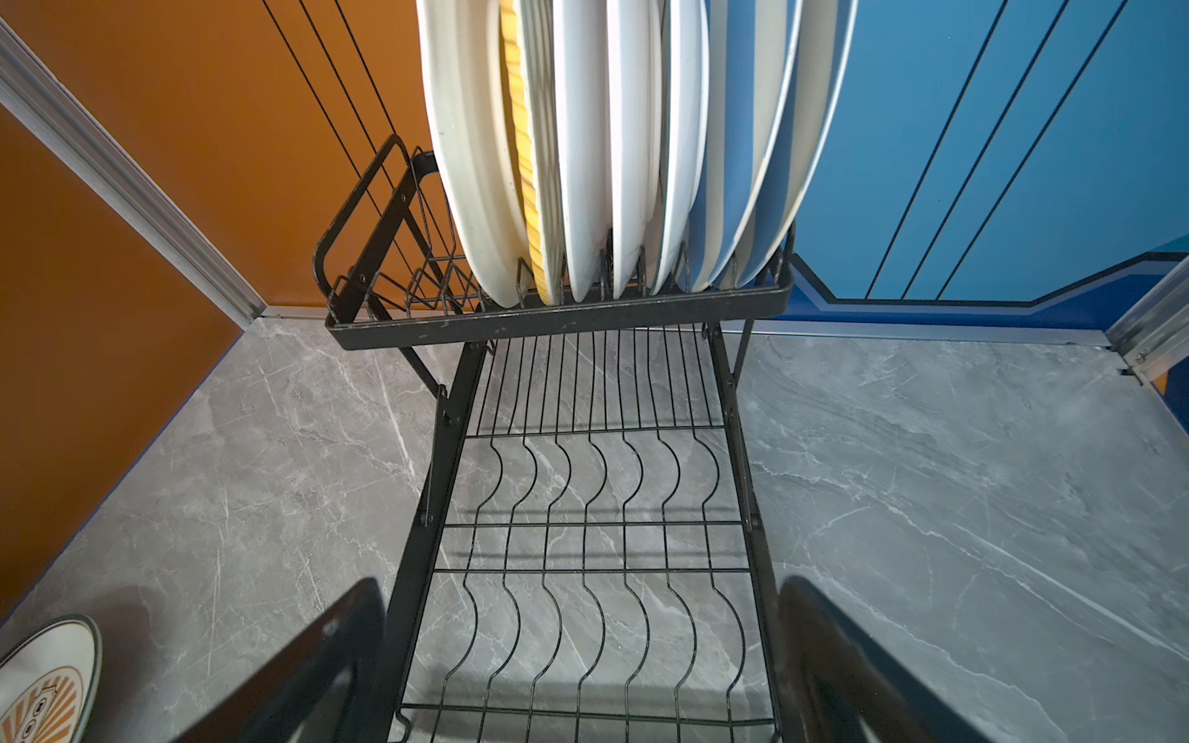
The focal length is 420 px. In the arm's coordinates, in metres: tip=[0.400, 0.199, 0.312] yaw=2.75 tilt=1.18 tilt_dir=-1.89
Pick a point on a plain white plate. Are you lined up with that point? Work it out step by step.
Plain white plate: at (588, 197)
Spot straight below the gripper: (646, 702)
Error right in the image ≈ 0.002 m
Error up in the image ≈ 0.155 m
Image right, in the arm's axes = (cos(yaw), sin(yaw)) = (cos(2.75), sin(2.75)) = (-0.924, 0.382)
Image up, in the arm's axes = (-sin(yaw), cos(yaw)) = (-0.382, -0.924)
Move = error right × image right + error up × image up = 0.002 × (-0.924, 0.382) + 0.155 × (-0.382, -0.924) = (-0.061, -0.142) m
Goal = tip + move = (0.400, 0.199) + (-0.061, -0.142) = (0.339, 0.057) m
Length of the move = √((-0.061)² + (-0.142)²) = 0.155 m
Lined up (within 0.02 m)? 0.155 ≥ 0.02, so no
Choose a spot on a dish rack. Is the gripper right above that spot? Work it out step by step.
Dish rack: at (584, 610)
Spot straight below the gripper: (646, 702)
Error right in the image ≈ -0.047 m
Error up in the image ≈ 0.059 m
Image right, in the arm's axes = (cos(yaw), sin(yaw)) = (cos(2.75), sin(2.75)) = (-0.924, 0.382)
Image up, in the arm's axes = (-sin(yaw), cos(yaw)) = (-0.382, -0.924)
Move = error right × image right + error up × image up = -0.047 × (-0.924, 0.382) + 0.059 × (-0.382, -0.924) = (0.021, -0.072) m
Goal = tip + move = (0.400, 0.199) + (0.021, -0.072) = (0.421, 0.127) m
Length of the move = √(0.021² + (-0.072)²) = 0.075 m
Lined up (within 0.02 m)? 0.075 ≥ 0.02, so no
